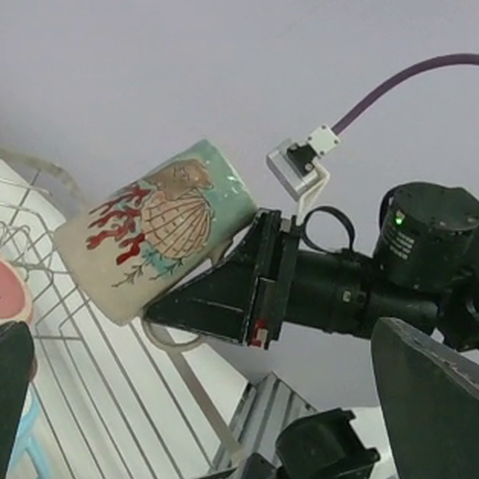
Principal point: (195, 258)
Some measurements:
(1) Give the 3D coordinates of the mug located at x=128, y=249 relative to the camera origin, in metres, with the axis convention x right, y down, z forward.
Solution: [-0.047, -0.007, 0.423]
